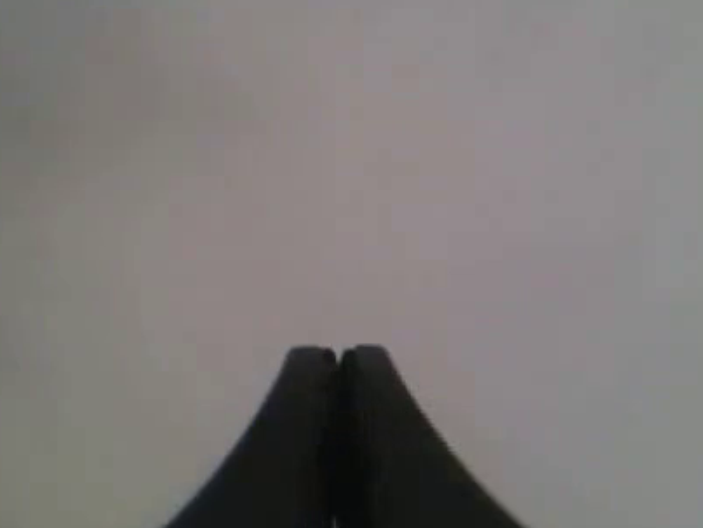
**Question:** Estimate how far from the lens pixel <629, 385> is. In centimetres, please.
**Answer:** approx. 44.6 centimetres

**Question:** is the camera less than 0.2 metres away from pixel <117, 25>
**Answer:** no

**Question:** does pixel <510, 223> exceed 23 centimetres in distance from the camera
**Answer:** yes

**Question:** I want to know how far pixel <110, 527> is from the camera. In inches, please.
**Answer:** approx. 20.5 inches

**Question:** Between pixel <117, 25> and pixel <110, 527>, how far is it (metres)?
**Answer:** approx. 0.290 metres

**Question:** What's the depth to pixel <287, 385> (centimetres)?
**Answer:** approx. 10.4 centimetres

